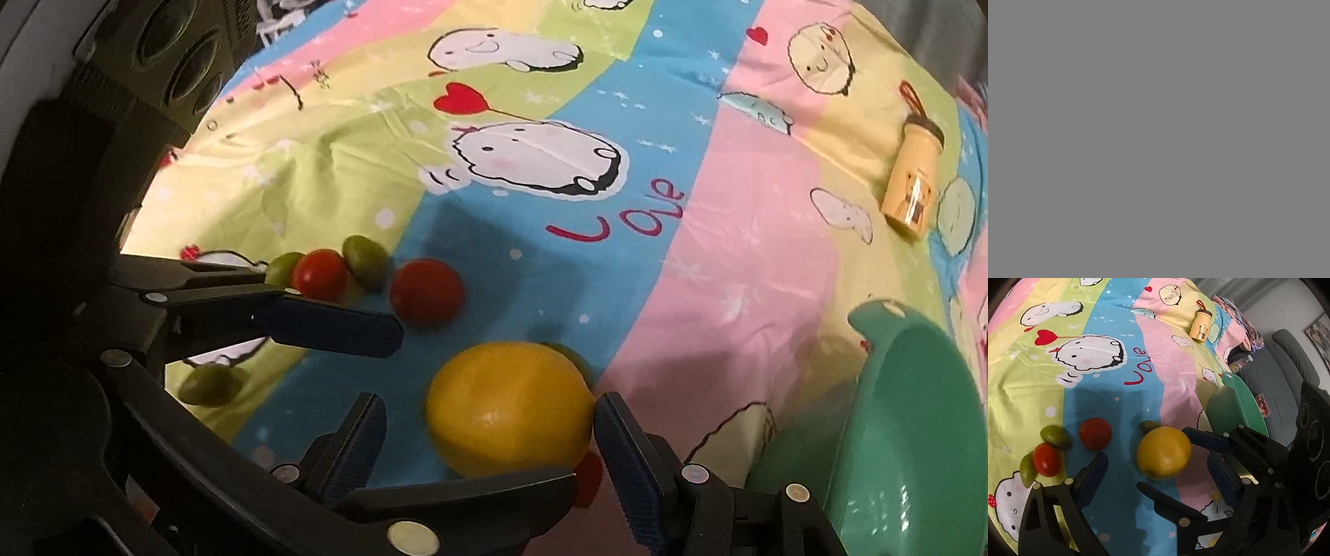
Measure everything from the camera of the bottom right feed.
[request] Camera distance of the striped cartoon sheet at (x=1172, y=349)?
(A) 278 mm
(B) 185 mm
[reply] A
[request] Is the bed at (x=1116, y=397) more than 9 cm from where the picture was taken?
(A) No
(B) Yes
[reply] B
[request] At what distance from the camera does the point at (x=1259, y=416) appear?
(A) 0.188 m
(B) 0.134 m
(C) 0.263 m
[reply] C
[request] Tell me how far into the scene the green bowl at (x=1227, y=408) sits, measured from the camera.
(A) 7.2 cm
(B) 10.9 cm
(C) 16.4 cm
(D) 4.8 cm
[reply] C
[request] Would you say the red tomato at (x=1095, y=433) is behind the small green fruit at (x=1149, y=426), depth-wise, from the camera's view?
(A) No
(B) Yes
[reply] A
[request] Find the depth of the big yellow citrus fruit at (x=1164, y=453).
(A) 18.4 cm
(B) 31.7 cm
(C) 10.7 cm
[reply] C
